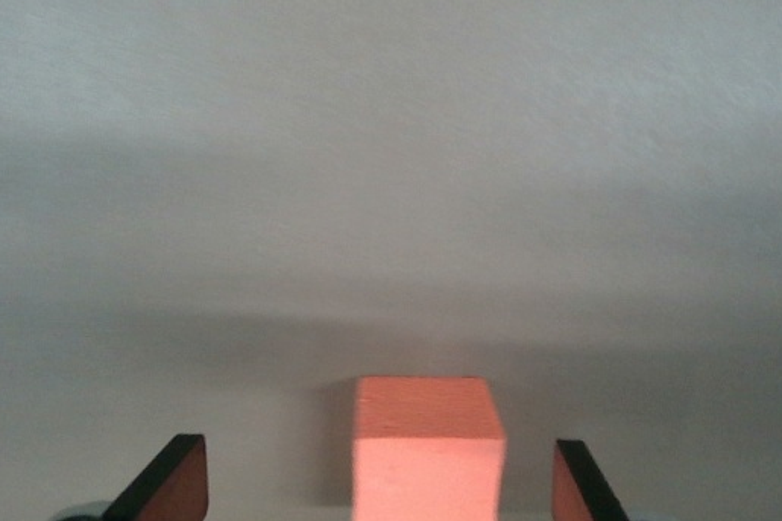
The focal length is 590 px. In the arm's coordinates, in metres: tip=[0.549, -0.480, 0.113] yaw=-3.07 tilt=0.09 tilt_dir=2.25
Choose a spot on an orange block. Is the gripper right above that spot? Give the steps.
Orange block: at (424, 480)
Where the gripper would land: (383, 342)
Error right in the image ≈ 0.015 m
Error up in the image ≈ -0.039 m
Image right, in the arm's axes = (cos(yaw), sin(yaw)) = (cos(-3.07), sin(-3.07)) = (-0.997, -0.072)
Image up, in the arm's axes = (-sin(yaw), cos(yaw)) = (0.072, -0.997)
Move = error right × image right + error up × image up = 0.015 × (-0.997, -0.072) + (-0.039) × (0.072, -0.997) = (-0.018, 0.038) m
New position = tip + move = (0.549, -0.480) + (-0.018, 0.038) = (0.531, -0.442) m
Distance to move = √((-0.018)² + 0.038²) = 0.042 m
Lined up (within 0.02 m)? 0.042 ≥ 0.02, so no
